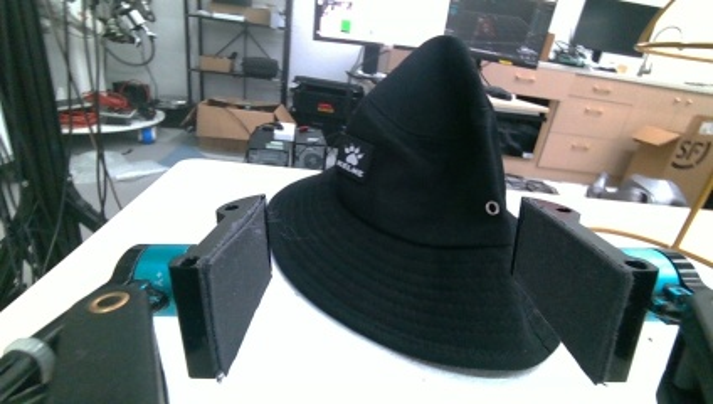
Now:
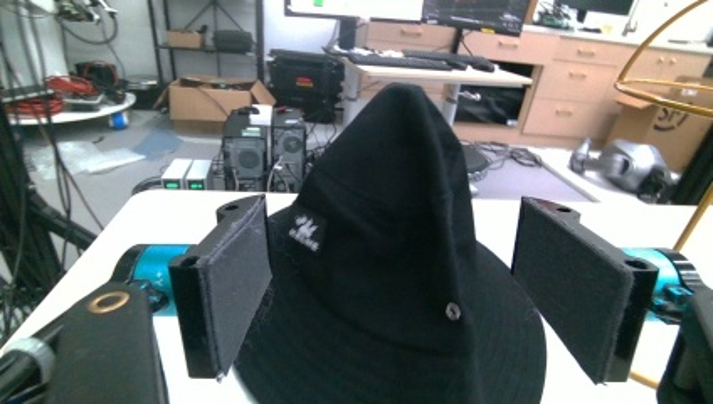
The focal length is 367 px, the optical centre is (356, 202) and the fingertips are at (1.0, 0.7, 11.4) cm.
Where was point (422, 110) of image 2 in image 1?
[464, 56]
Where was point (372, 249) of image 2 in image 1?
[414, 172]
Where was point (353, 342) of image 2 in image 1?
[395, 250]
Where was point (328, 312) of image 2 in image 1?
[370, 229]
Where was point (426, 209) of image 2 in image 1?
[466, 139]
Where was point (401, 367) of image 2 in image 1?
[442, 264]
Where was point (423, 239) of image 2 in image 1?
[463, 156]
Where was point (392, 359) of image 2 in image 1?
[433, 260]
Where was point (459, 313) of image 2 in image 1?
[498, 210]
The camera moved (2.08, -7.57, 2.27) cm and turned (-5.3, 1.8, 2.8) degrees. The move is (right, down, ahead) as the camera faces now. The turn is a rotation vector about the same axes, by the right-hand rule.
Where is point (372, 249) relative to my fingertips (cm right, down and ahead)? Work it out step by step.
In image 1: (414, 172)
Lens distortion: small
Corrected for the turn = (414, 172) rotated by (5.3, -1.8, -2.8) degrees = (400, 135)
Parallax in y = 135 − 249 = -114 px
Pixels from centre = 135 − 202 = -67 px
Depth = (focal length × move down − pixels from centre × move ahead) / parallax = (367 × (-7.57) − (-67) × 2.27) / (-114) = (-2778.19 − (-152.09)) / (-114) = -2626.1 / (-114) = 23.0 cm
Right of the camera = (x − centre x) × depth / focal length = (372 − 356) × 23.0 / 367 = 1.0 cm
Down from the camera = (y − centre y) × depth / focal length = (249 − 202) × 23.0 / 367 = 2.9 cm
From the fingertips = (right, down, depth) − fingertips = (1.0, 2.9, 23.0) − (1.0, 0.7, 11.4) = (0.0, 2.2, 11.6) cm
Between the fingers? no
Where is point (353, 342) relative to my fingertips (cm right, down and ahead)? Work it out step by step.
In image 1: (395, 250)
Lens distortion: small
Corrected for the turn = (395, 250) rotated by (5.3, -1.8, -2.8) degrees = (385, 214)
Parallax in y = 214 − 342 = -128 px
Pixels from centre = 214 − 202 = 12 px
Depth = (focal length × move down − pixels from centre × move ahead) / parallax = (367 × (-7.57) − 12 × 2.27) / (-128) = (-2778.19 − 27.24) / (-128) = -2805.43 / (-128) = 21.9 cm
Right of the camera = (x − centre x) × depth / focal length = (353 − 356) × 21.9 / 367 = -0.2 cm
Down from the camera = (y − centre y) × depth / focal length = (342 − 202) × 21.9 / 367 = 8.4 cm
From the fingertips = (right, down, depth) − fingertips = (-0.2, 8.4, 21.9) − (1.0, 0.7, 11.4) = (-1.2, 7.7, 10.5) cm
Between the fingers? no
